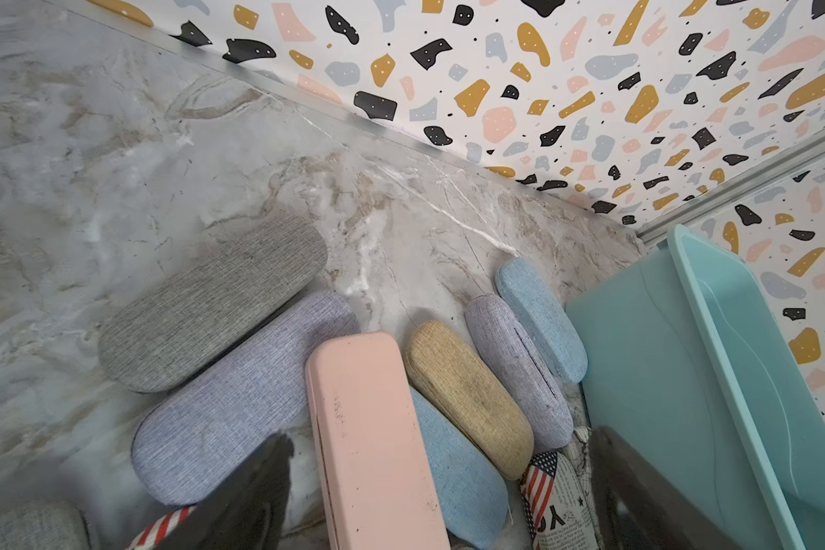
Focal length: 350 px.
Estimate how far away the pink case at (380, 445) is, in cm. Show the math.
Real span ≈ 7.2 cm
Edges: (318, 455), (422, 439)
Span in pixels = sqrt((422 - 318)^2 + (455 - 439)^2) = 105 px
Depth = focal length * real span / span in pixels = 350 * 7.2 / 105 = 24.0 cm
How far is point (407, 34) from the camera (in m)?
0.385
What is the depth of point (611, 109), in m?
0.501
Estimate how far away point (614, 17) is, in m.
0.390
